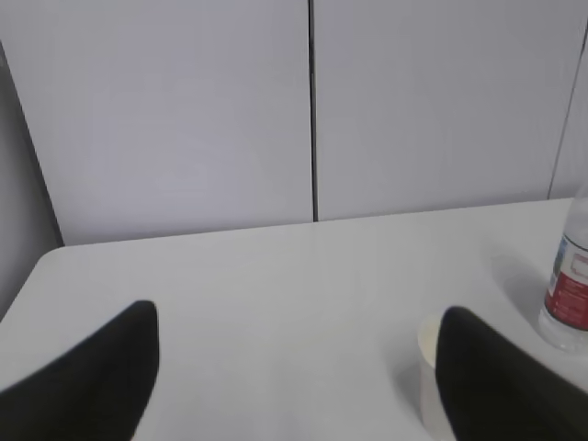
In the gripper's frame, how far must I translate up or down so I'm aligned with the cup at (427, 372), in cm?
Down 18.4 centimetres
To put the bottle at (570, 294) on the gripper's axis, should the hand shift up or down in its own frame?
Down
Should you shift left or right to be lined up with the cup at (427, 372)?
Right
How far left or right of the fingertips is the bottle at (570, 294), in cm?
Right 26.2 centimetres
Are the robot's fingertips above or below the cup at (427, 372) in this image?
Above
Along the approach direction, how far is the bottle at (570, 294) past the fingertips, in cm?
28.1 centimetres
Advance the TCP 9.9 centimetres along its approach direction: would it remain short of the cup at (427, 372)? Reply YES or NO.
YES
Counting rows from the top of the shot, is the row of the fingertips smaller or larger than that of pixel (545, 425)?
Smaller
